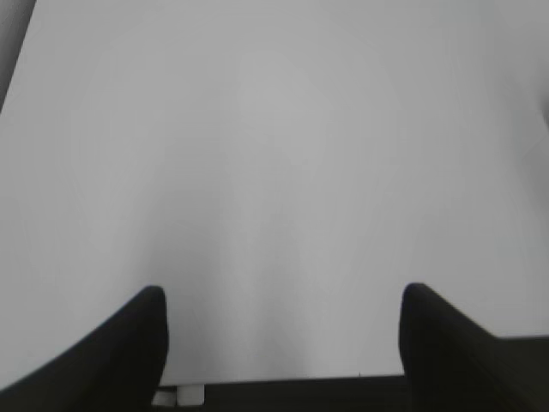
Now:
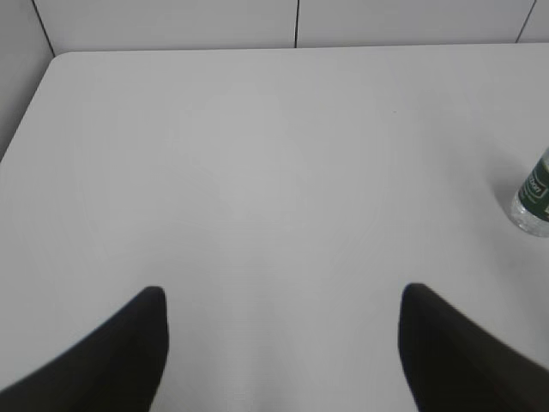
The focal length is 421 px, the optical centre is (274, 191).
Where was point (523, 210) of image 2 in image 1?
out of view
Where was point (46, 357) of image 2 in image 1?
[94, 269]
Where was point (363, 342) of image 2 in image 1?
[395, 271]
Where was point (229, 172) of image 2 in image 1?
[264, 89]
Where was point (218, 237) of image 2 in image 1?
[253, 159]
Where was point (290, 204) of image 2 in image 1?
[327, 127]
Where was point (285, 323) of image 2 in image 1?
[319, 249]
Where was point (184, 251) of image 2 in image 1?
[219, 172]
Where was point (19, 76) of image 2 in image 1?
out of view
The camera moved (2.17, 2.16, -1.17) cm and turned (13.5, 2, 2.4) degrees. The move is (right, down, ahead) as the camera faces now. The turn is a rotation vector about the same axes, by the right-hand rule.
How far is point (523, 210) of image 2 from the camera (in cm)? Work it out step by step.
Same point in image 1: out of view, so can't triangulate
Estimated depth ≈ 42.1 cm
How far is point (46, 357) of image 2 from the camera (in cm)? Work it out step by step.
Same point in image 1: (94, 269)
Lens distortion: small
Without the rotation = (94, 269) rotated by (-13.5, -2, -2.4) degrees = (67, 390)
Disparity in y = 390 - 357 = 33 px
Pixels from centre = 390 - 191 = 199 px
Depth = (focal length * move down - pixels from centre * move ahead) / disparity = (421 * 2.16 - 199 * (-1.17)) / 33 = (909.36 - (-232.83)) / 33 = 1142.19 / 33 = 34.6 cm
